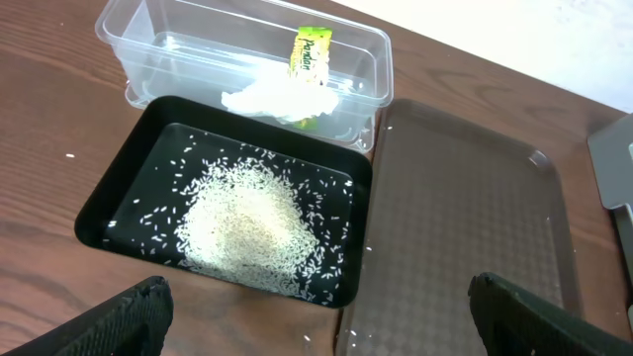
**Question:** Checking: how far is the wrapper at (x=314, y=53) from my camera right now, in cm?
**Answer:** 42.0

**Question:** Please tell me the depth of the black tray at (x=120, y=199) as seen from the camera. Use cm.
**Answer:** 33.8

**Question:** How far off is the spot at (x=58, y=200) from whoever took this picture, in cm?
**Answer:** 33.0

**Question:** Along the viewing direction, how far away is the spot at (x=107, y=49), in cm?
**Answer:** 43.4

